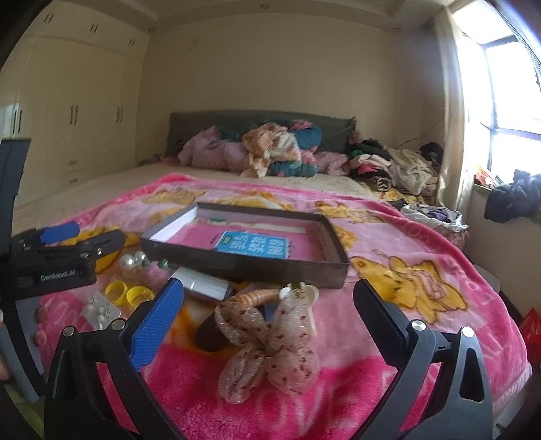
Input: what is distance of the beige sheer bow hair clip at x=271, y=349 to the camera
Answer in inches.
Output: ~6.1 in
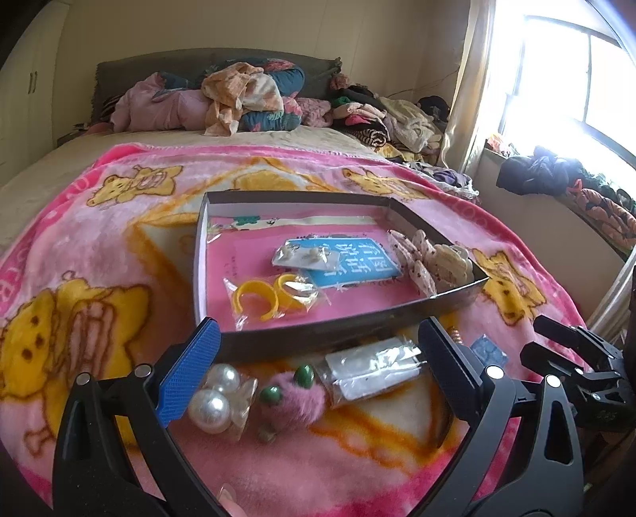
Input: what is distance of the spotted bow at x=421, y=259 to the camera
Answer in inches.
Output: ~10.4 in
